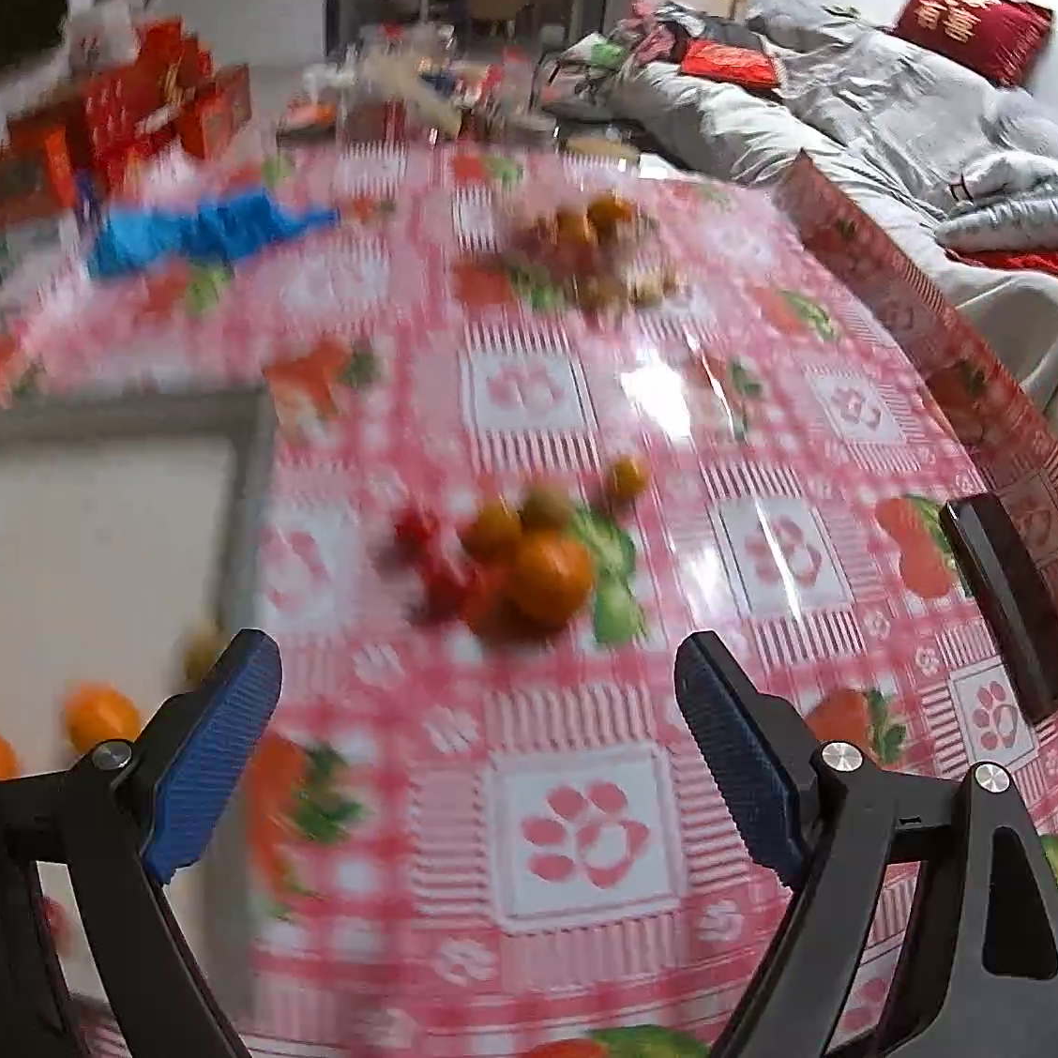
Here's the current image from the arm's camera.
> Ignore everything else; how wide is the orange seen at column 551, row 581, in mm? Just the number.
35
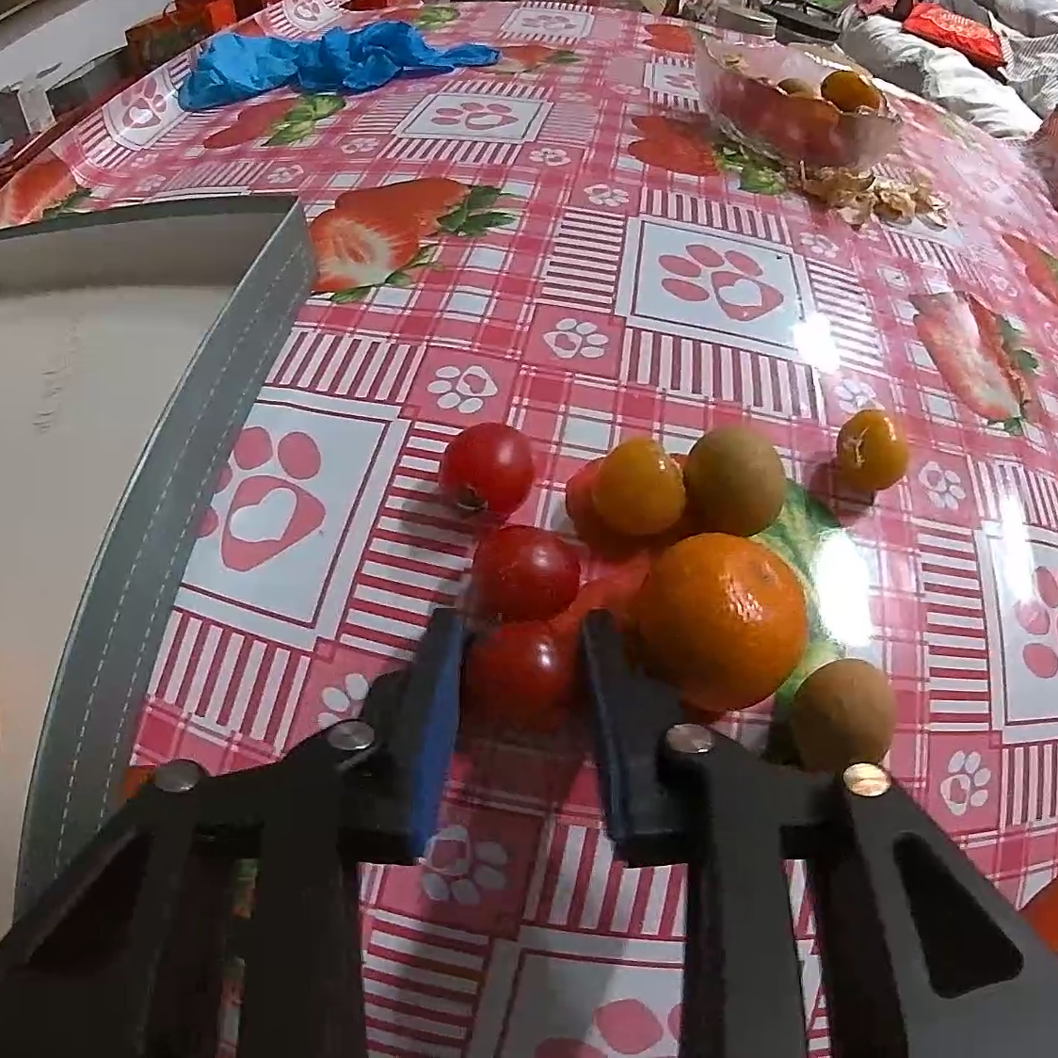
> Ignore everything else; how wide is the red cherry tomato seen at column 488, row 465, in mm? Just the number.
22
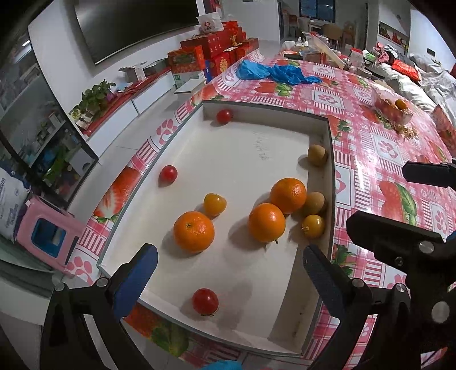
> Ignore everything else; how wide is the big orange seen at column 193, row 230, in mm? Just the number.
38
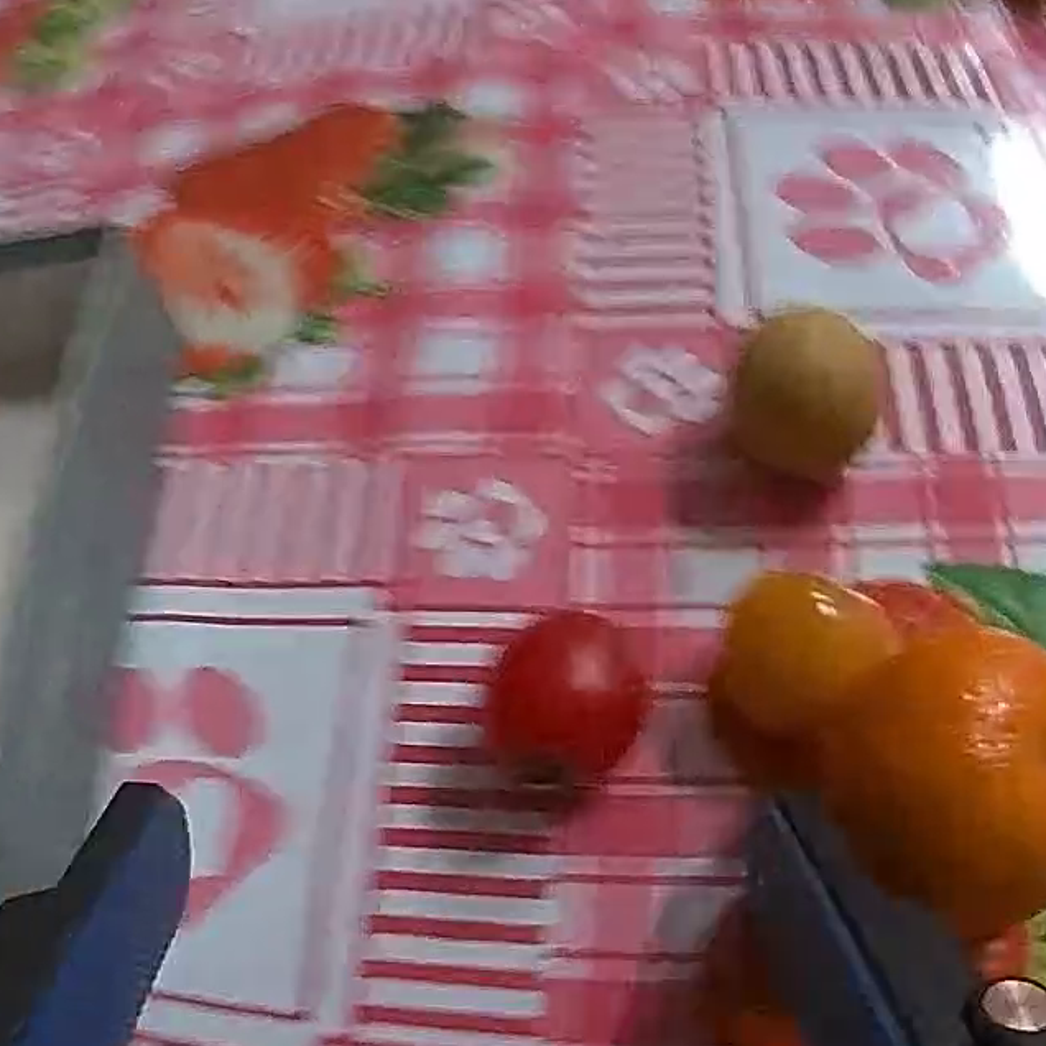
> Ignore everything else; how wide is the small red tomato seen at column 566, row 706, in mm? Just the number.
21
